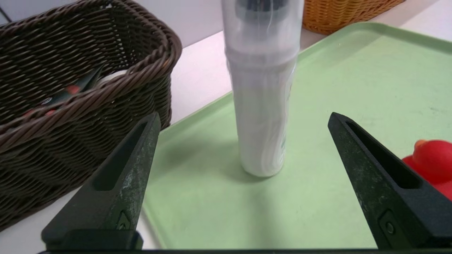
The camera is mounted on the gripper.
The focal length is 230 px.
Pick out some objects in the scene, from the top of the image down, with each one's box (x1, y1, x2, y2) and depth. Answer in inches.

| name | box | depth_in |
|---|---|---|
| dark brown wicker basket | [0, 0, 182, 231] | 6.3 |
| clear plastic bottle | [222, 0, 304, 177] | 4.2 |
| green tray | [143, 23, 452, 249] | 9.8 |
| red toy | [402, 140, 452, 201] | 5.8 |

